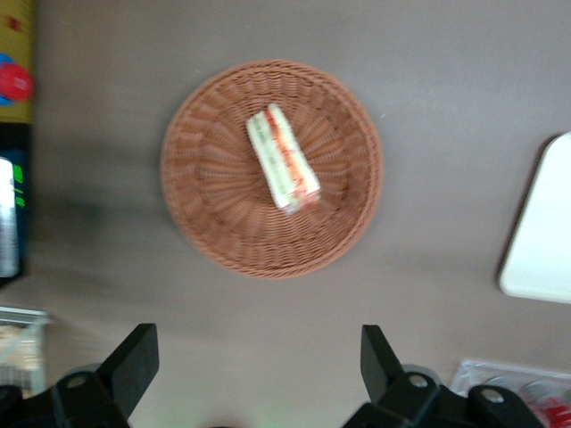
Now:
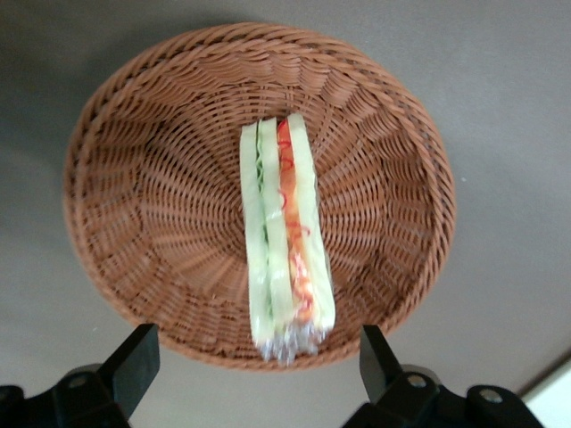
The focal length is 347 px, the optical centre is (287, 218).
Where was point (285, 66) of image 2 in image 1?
[259, 80]
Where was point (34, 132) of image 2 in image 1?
[137, 164]
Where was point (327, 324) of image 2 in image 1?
[314, 189]
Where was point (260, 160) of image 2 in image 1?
[259, 131]
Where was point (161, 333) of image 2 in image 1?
[232, 262]
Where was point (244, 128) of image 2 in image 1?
[247, 120]
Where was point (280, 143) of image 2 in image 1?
[268, 120]
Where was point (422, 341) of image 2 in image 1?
[409, 236]
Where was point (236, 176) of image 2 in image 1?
[251, 148]
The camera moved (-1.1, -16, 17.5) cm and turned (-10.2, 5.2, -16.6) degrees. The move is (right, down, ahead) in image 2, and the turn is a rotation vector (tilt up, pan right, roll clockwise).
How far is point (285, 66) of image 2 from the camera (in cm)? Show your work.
Same point in image 1: (259, 80)
Lens distortion: small
Without the rotation = (259, 80) rotated by (10.2, -5.2, 16.6) degrees = (278, -6)
Shift in y = -6 - 66 = -72 px
Pixels from centre = -6 - 218 = -224 px
Depth = (focal length * move down - pixels from centre * move ahead) / shift = (347 * (-16) - (-224) * 17.5) / (-72) = (-5552 - (-3920)) / (-72) = -1632 / (-72) = 22.7 cm
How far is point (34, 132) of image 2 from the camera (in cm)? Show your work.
Same point in image 1: (137, 164)
Lens distortion: small
Without the rotation = (137, 164) rotated by (10.2, -5.2, 16.6) degrees = (122, 44)
Shift in x = 122 - 34 = 88 px
Pixels from centre = 122 - 287 = -165 px
Depth = (focal length * move right - pixels from centre * move ahead) / shift = (347 * (-1.1) - (-165) * 17.5) / 88 = (-381.7 - (-2887.5)) / 88 = 2505.8 / 88 = 28.5 cm
